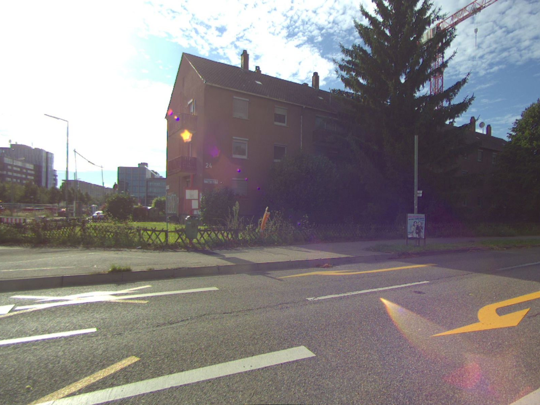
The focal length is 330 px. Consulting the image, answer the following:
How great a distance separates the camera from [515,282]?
6.42m

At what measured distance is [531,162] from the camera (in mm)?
31358

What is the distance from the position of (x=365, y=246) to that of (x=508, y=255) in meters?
4.32

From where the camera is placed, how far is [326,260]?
908 centimetres

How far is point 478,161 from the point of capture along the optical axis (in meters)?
41.1

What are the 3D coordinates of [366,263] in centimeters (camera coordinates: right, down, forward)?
(257, 155, 874)

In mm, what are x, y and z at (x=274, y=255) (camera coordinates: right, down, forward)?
(117, 1359, 8857)

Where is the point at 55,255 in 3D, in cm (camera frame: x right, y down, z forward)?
(-530, 127, 837)

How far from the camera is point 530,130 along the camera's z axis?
108 feet

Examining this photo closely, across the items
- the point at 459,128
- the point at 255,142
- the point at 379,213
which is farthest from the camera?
the point at 255,142

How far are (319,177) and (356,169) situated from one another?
7.78ft

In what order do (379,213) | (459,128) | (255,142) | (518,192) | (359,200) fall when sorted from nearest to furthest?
(459,128)
(379,213)
(359,200)
(255,142)
(518,192)

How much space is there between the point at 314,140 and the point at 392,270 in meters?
19.9

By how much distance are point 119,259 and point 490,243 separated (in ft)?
44.7

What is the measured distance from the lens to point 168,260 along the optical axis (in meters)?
7.77

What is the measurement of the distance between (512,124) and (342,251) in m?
36.0

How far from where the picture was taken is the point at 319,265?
846 cm

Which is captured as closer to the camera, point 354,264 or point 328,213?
point 354,264

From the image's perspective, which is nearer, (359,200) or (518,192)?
(359,200)

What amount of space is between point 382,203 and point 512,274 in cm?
1415

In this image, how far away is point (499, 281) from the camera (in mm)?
6531

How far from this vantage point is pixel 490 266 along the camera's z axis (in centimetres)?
823

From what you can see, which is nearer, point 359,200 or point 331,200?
point 331,200
